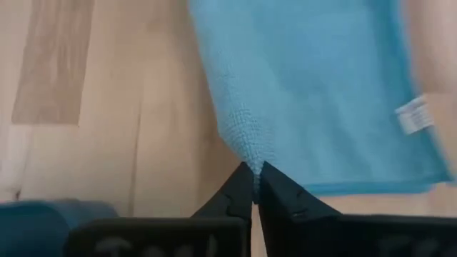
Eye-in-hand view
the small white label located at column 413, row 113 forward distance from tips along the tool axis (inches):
3
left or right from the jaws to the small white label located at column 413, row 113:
right
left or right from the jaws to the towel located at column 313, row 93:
right
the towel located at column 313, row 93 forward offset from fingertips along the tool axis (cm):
9
